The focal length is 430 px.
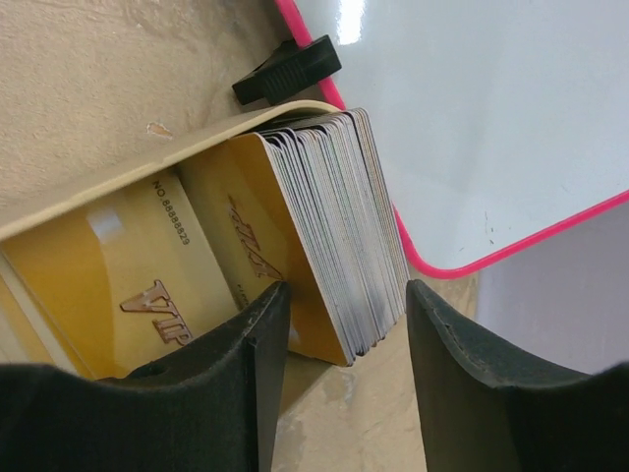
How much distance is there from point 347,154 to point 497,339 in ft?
0.27

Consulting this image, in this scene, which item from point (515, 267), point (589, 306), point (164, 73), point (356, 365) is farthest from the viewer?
point (515, 267)

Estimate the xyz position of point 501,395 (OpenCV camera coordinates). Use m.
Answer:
(0.023, 0.019, 0.049)

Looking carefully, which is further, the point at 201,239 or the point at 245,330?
the point at 201,239

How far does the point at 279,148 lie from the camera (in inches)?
4.98

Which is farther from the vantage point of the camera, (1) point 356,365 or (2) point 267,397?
(1) point 356,365

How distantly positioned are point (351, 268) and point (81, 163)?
9.7cm

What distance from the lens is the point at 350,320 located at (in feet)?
0.50

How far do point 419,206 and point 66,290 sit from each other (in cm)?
14.3

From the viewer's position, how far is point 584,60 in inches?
6.76

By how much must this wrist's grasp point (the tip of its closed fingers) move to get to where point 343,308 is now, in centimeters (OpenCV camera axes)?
(-0.1, 0.8, 0.0)

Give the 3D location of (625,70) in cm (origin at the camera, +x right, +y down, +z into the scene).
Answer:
(13.5, -7.2, 17.4)

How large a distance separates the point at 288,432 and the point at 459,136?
167 mm

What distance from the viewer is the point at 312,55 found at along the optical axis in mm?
159

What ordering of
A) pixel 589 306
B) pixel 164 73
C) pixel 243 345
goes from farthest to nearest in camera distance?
pixel 589 306, pixel 164 73, pixel 243 345

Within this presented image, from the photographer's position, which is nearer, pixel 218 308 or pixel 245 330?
pixel 245 330

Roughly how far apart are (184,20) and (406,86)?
0.09 m

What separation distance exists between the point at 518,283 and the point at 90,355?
309 mm

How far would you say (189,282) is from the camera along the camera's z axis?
0.526 ft

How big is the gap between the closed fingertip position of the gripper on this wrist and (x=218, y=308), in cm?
5.4

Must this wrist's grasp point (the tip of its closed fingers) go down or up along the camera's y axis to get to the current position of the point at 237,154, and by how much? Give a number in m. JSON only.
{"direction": "up", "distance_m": 0.042}

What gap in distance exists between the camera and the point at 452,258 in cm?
21.2

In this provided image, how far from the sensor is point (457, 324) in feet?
0.32

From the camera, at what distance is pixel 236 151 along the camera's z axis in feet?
0.43

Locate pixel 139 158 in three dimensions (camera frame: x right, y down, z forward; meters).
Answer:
(-0.057, -0.025, 0.144)

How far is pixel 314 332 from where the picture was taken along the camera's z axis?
6.05 inches

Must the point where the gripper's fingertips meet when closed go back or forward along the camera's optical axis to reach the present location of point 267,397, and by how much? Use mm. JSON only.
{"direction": "back", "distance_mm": 48}
